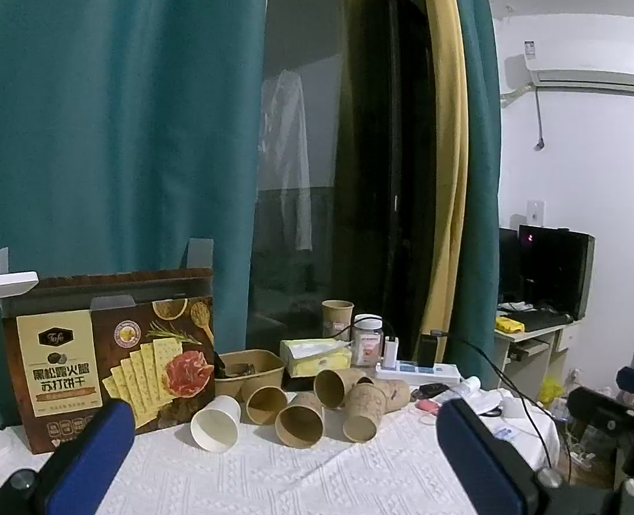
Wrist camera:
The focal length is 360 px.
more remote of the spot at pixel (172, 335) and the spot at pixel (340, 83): spot at pixel (340, 83)
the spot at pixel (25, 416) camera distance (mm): 320
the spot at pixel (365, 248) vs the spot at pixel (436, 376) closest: spot at pixel (436, 376)
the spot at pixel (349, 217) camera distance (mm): 1301
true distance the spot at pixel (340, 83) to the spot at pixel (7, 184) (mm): 1141
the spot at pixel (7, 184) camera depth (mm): 344
